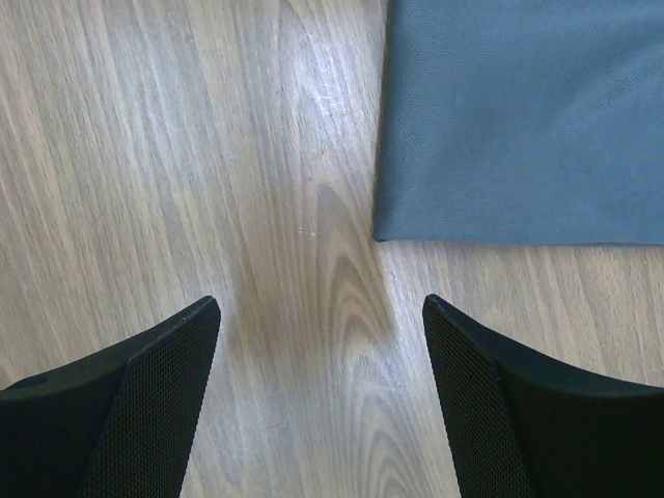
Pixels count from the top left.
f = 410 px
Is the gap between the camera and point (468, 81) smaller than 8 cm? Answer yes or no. No.
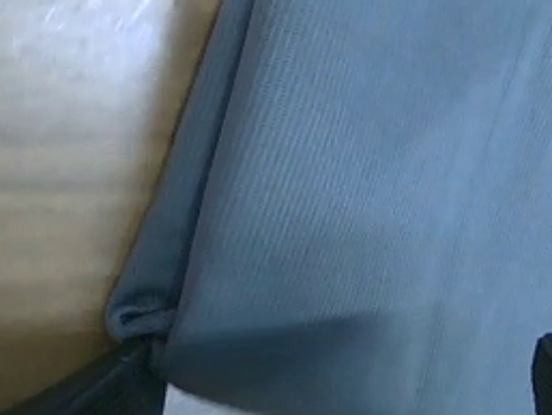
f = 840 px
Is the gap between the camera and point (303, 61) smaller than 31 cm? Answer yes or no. Yes.
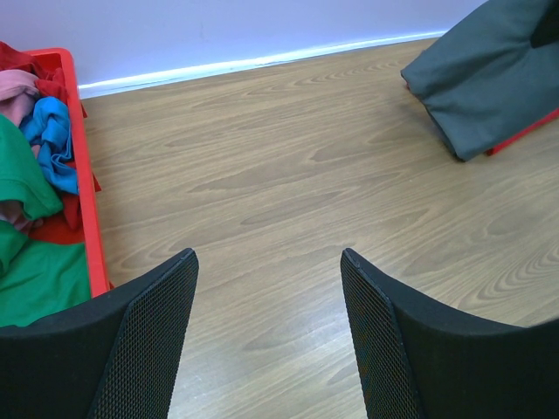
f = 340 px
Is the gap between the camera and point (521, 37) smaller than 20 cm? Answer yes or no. No.
